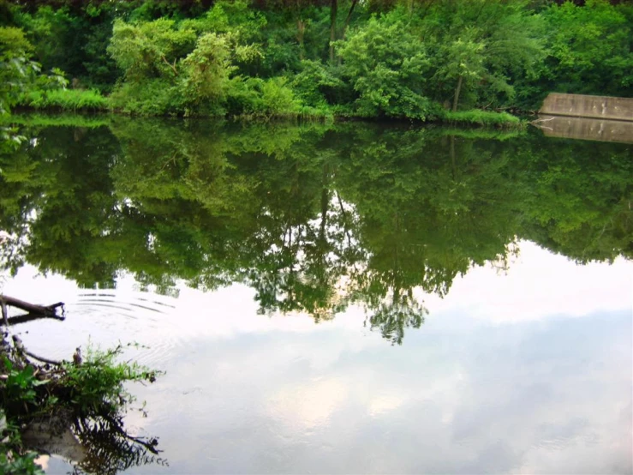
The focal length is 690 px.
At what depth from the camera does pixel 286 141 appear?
858 inches

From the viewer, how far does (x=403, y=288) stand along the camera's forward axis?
7.94 meters

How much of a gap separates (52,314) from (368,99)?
88.7 feet

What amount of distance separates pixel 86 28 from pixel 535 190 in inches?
1164

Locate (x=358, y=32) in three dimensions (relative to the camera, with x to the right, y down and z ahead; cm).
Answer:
(198, -968, 3259)

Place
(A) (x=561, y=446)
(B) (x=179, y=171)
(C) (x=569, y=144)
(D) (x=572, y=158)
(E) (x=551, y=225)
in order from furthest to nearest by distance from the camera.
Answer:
(C) (x=569, y=144), (D) (x=572, y=158), (B) (x=179, y=171), (E) (x=551, y=225), (A) (x=561, y=446)

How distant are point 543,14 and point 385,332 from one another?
4250 cm

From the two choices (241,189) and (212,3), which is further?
(212,3)

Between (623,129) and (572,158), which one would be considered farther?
(623,129)

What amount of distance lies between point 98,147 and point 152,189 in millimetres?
5863

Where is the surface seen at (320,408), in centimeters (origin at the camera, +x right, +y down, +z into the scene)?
(3, 124, 502)

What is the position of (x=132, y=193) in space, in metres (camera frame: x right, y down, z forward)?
(-3.34, -0.80, 12.52)

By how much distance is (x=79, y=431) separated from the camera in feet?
14.3

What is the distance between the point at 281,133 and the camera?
2473 centimetres

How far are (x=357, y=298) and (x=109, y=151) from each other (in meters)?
11.6

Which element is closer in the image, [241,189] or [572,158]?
[241,189]

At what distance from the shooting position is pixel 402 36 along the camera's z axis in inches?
1266

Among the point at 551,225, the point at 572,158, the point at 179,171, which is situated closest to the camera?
the point at 551,225

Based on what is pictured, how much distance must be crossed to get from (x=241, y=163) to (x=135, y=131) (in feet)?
24.5

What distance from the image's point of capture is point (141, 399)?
4883 millimetres

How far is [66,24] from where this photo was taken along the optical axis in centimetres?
3672

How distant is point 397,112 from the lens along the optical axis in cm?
3250

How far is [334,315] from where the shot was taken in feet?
23.0
